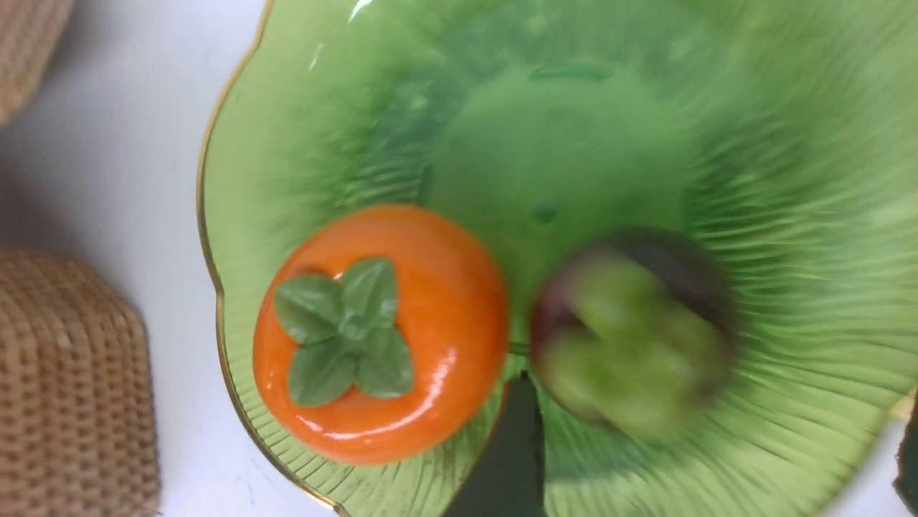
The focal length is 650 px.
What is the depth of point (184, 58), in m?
0.315
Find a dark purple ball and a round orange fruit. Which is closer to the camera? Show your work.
Dark purple ball: pixel (630, 329), depth ≈ 16.5 cm
Round orange fruit: pixel (430, 337), depth ≈ 19.5 cm
Comparison: 16.5 < 19.5
Closer to the camera: dark purple ball
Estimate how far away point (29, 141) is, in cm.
35.4
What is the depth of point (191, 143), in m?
0.311
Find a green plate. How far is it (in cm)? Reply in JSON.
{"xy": [574, 108], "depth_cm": 23.9}
